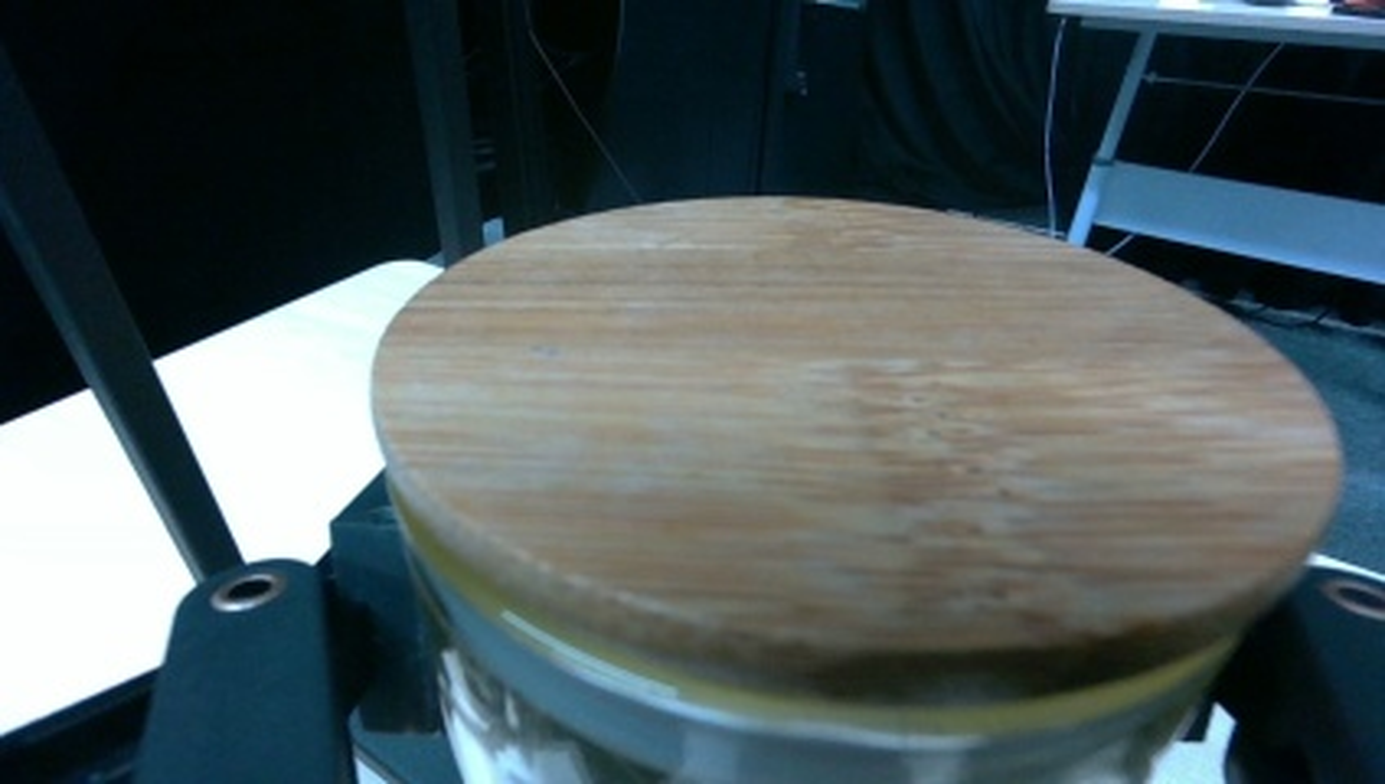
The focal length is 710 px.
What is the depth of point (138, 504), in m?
0.307
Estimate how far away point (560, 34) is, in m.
1.430
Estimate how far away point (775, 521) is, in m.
0.055
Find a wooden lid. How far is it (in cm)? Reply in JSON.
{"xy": [863, 449], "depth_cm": 6.3}
